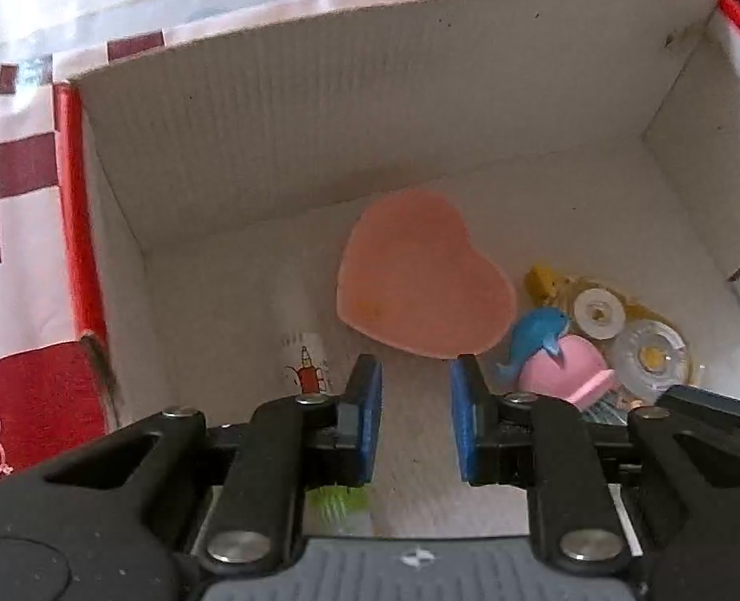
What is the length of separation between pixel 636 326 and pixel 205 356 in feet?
0.588

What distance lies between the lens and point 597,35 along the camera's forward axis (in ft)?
0.722

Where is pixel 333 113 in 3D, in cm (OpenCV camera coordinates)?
(-1.4, -6.9, 21.4)

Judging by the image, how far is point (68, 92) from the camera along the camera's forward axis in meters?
0.157

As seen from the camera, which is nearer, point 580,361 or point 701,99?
point 580,361

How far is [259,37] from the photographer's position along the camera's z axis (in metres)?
0.173

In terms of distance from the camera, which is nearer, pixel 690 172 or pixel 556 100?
pixel 556 100

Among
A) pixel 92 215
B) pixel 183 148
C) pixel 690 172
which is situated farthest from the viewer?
pixel 690 172

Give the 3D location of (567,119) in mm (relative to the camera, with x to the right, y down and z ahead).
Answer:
(94, -85, 265)

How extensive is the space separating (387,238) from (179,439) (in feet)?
0.517

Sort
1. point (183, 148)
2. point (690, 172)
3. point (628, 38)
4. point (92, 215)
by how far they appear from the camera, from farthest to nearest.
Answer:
point (690, 172), point (628, 38), point (183, 148), point (92, 215)

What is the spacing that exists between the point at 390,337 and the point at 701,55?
19.8 cm

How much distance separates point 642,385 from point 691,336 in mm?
52

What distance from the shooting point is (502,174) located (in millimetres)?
280

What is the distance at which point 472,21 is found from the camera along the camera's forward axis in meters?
0.196

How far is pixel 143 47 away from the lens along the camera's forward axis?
0.292 meters

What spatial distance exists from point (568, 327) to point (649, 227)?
0.321 feet

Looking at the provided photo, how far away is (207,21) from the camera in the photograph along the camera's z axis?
30.4cm

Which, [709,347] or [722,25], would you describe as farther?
[709,347]

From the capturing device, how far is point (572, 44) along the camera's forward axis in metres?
0.220

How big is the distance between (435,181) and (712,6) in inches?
6.19

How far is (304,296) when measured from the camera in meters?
0.247

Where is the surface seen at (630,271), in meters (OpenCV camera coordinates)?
(0.124, -0.012, 0.268)
